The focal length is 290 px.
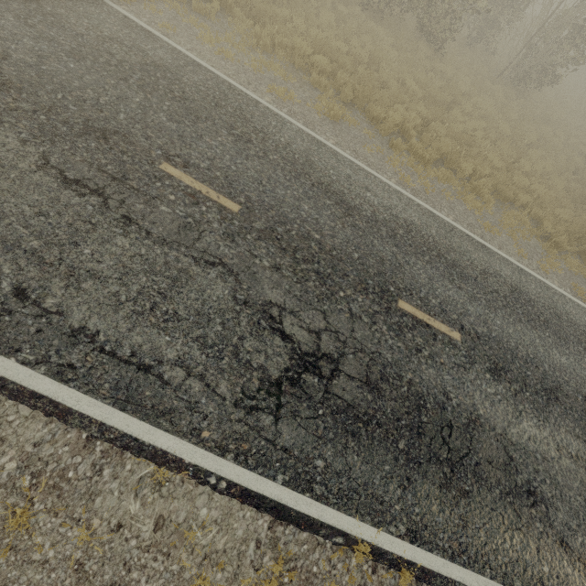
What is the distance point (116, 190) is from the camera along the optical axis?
179 inches

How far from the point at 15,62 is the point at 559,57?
2129 centimetres

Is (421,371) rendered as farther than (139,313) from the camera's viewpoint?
Yes

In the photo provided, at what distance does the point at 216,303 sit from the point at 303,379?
1.71 metres

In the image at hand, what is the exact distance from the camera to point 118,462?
331cm

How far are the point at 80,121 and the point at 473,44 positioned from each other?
71.0ft

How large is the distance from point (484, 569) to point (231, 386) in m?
4.42

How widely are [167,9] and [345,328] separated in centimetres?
960

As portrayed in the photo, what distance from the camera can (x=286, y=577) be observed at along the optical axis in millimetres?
3371

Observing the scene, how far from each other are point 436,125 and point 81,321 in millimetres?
12051

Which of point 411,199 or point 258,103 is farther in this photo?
point 411,199

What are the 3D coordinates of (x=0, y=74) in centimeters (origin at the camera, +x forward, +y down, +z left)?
(470, -351, 470)

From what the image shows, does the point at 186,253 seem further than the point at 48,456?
Yes

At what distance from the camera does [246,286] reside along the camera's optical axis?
15.2 feet

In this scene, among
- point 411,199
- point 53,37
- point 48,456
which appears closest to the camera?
point 48,456

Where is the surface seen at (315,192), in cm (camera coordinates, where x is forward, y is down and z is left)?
(627, -215, -48)

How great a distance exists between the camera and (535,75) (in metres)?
15.1

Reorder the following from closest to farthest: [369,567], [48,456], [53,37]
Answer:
[48,456] → [369,567] → [53,37]

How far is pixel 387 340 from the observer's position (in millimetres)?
5188

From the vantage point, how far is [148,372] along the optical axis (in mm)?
3684

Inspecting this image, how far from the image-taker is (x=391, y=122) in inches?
338

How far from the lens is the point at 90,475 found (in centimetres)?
319

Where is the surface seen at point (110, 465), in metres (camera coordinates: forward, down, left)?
(3.28, 1.93, 2.04)
